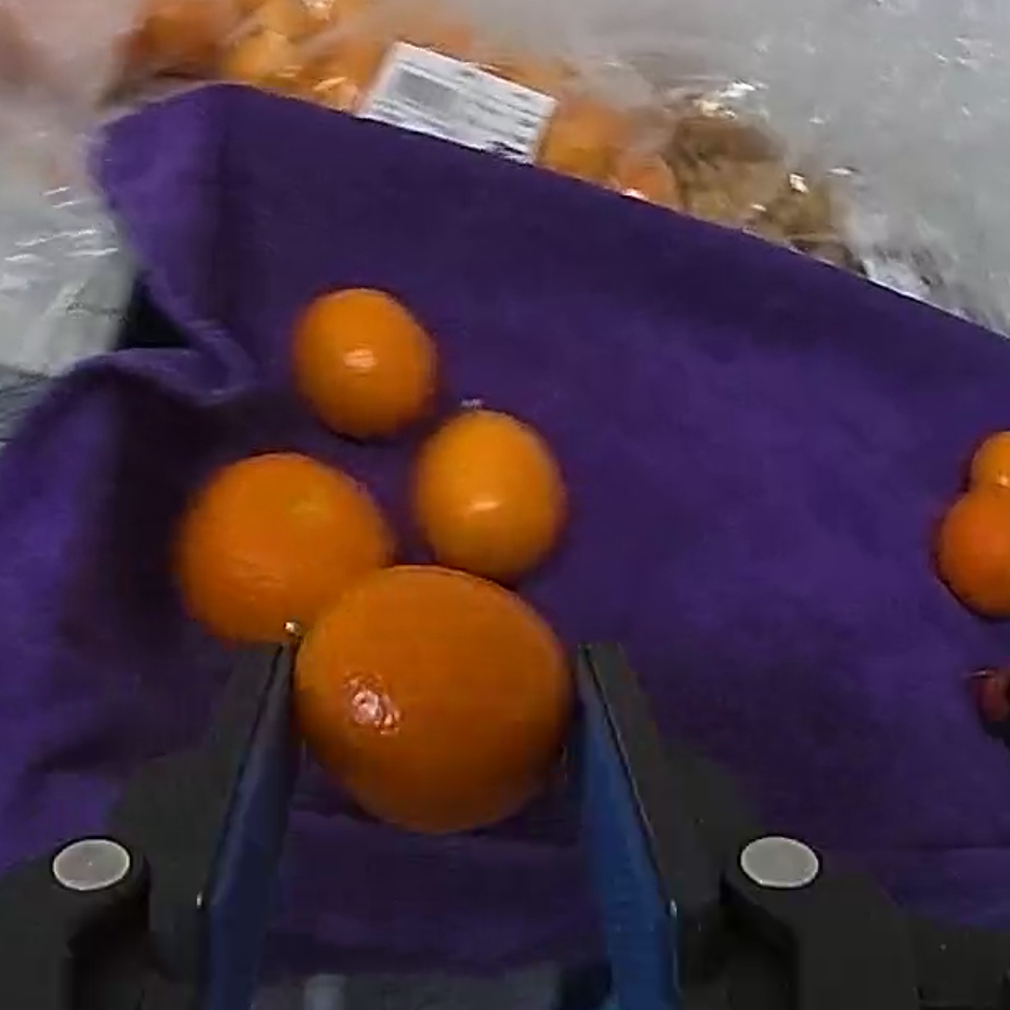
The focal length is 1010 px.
Query: Could the gripper sweep through the whole right half of the photo and hit the part of the purple towel at x=761, y=427?
Result: Yes.
Query: If one sentence says the purple towel at x=761, y=427 is not left of centre and another says the purple towel at x=761, y=427 is not right of centre, which sentence is correct, the first or the second?
Result: The first.
